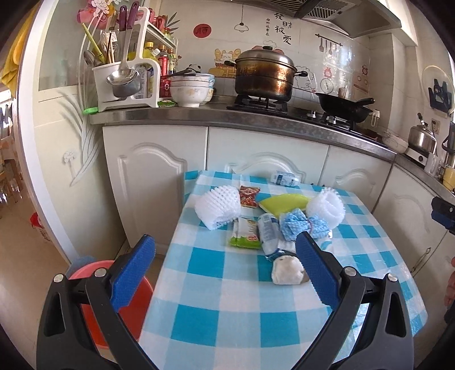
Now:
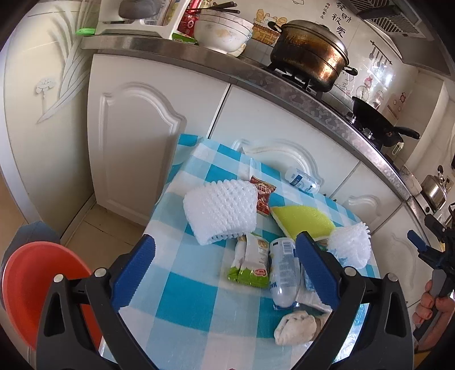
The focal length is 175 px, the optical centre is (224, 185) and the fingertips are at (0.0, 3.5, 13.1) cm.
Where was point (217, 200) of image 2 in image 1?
[212, 199]
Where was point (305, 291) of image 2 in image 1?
[285, 241]
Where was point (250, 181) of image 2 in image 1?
[239, 189]
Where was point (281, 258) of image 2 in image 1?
[263, 225]
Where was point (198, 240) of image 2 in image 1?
[208, 228]
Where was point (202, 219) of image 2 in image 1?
[206, 212]
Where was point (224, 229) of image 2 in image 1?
[220, 214]
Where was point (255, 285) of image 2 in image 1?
[252, 247]
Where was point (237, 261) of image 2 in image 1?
[234, 233]
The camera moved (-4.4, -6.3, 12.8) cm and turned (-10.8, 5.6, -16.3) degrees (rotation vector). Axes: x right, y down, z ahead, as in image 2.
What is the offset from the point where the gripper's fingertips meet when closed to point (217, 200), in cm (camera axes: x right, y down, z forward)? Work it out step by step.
Match in image 1: (212, 199)
Lens distortion: small
Corrected for the turn = (212, 199) rotated by (10.8, -5.6, 16.3) degrees = (196, 160)
Shift in y = 160 - 200 = -40 px
Pixels from centre = 160 - 185 = -25 px
Depth = (focal length * move down - pixels from centre * move ahead) / shift = (175 * (-6.3) - (-25) * 12.8) / (-40) = (-1102.5 - (-320)) / (-40) = -782.5 / (-40) = 19.6 cm
Right of the camera = (x - centre x) * depth / focal length = (217 - 224) * 19.6 / 175 = -0.8 cm
Down from the camera = (y - centre y) * depth / focal length = (200 - 185) * 19.6 / 175 = 1.7 cm
From the fingertips = (right, down, depth) - fingertips = (-0.8, 1.7, 19.6) - (0.0, 3.5, 13.1) = (-0.8, -1.8, 6.5) cm
Is that point where the fingertips would close? no
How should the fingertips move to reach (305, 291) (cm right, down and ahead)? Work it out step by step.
Match in image 1: (285, 241)
Lens distortion: too large to triangulate
Estimated depth ≈ 16.5 cm
Right of the camera ≈ 9.7 cm
Down from the camera ≈ 12.6 cm
From the fingertips = (right, down, depth) - fingertips = (9.7, 12.6, 16.5) - (0.0, 3.5, 13.1) = (9.7, 9.1, 3.4) cm
Is that point where the fingertips would close? no
